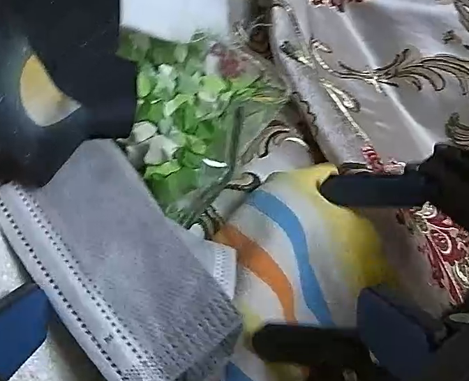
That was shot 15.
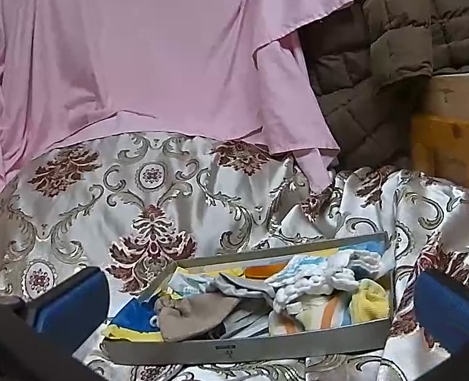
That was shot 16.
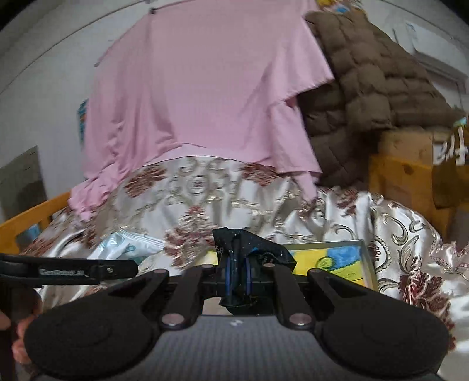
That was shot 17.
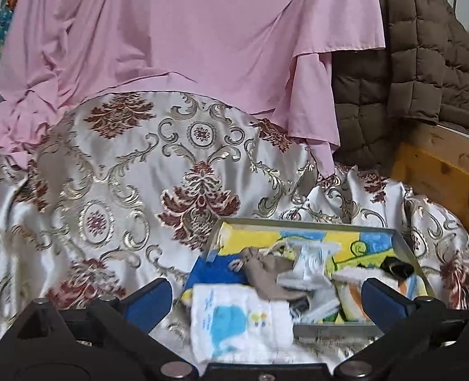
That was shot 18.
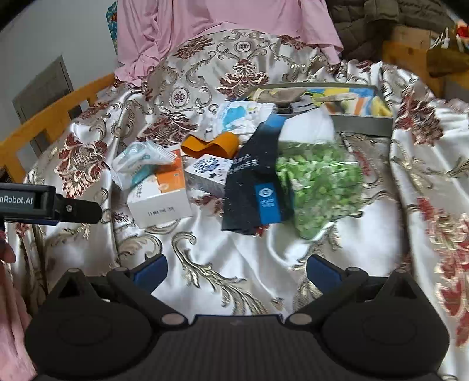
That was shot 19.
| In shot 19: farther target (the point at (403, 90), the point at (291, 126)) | point at (403, 90) |
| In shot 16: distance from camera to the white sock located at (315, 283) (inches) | 20.6 |
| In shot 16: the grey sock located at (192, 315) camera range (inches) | 22.8 |
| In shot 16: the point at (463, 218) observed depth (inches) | 22.3 |
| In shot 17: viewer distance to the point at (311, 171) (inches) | 25.2 |
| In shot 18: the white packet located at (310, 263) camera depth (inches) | 15.1 |
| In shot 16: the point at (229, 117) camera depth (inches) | 49.0 |
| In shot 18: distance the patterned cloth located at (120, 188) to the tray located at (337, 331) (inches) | 17.2 |
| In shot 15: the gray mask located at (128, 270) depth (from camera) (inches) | 6.2 |
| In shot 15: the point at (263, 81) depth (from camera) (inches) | 10.1 |
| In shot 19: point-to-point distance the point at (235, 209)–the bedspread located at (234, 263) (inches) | 2.6 |
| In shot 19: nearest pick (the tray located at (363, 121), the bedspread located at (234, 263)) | bedspread |
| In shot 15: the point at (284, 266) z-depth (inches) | 8.9 |
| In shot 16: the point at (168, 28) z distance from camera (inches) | 49.3 |
